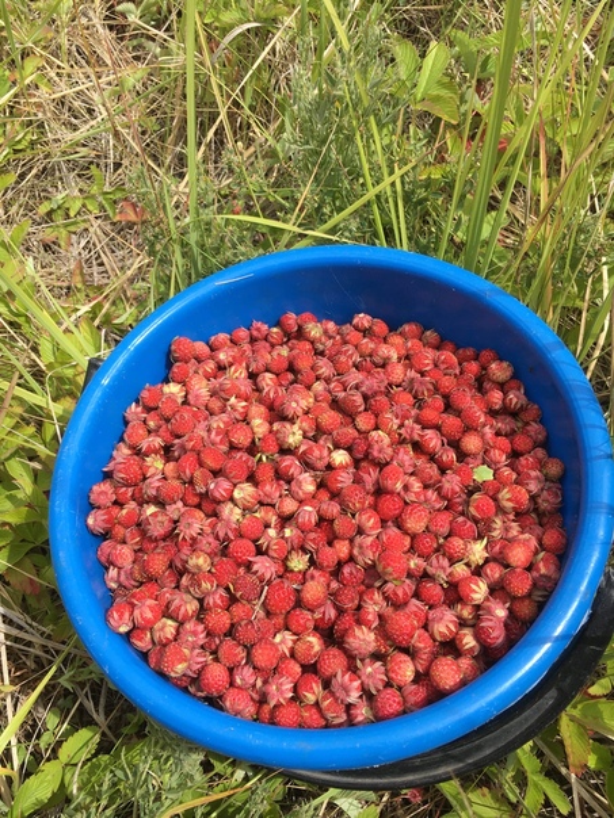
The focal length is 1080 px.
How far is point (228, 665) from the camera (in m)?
0.500
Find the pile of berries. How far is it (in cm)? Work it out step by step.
Position in the image: (327, 520)
Endpoints: (99, 549), (559, 492)
Apparent span = √((559 − 99)² + (549 − 492)²) = 464 px
Physical span ≈ 22.8 cm
Depth = focal length × physical span / apparent span = 1080 × 22.8 / 464 = 53.1 cm
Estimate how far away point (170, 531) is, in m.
0.542
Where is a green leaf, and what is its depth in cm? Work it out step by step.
Position in the image: (575, 744)
Endpoints: (564, 713), (580, 775)
Apparent span = √((580 − 564)² + (775 − 713)²) = 64 px
Physical span ≈ 3.2 cm
Depth = focal length × physical span / apparent span = 1080 × 3.2 / 64 = 54.0 cm
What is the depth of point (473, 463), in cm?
54.9
